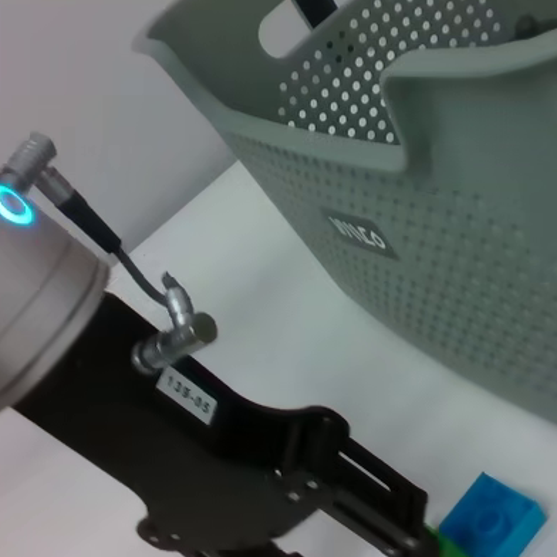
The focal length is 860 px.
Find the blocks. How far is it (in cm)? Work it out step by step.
Location: (490, 523)
Opposite edges: (468, 555), (518, 493)
Size in pixels = sqrt((518 - 468)**2 + (555 - 493)**2) = 80 px
True size ~ 3.0 cm
Depth = focal length * true size / size in pixels = 860 * 3.0 / 80 = 32.2 cm
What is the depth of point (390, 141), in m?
0.55
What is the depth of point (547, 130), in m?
0.20
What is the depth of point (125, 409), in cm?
26.3
